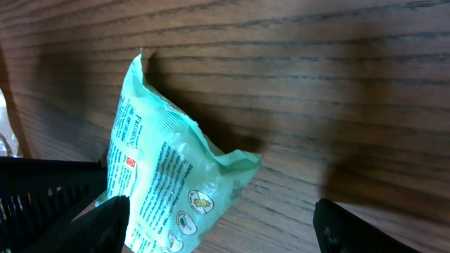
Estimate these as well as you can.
1. Measure the sideways offset of the snack pouch at (181, 180) from the jaws.
[A] right: 2.0 cm
[B] left: 2.0 cm
[B] left: 2.0 cm
2. Give me the depth of the snack pouch at (181, 180).
[A] 7.4 cm
[B] 25.6 cm
[C] 16.9 cm
[D] 11.2 cm
[D] 11.2 cm
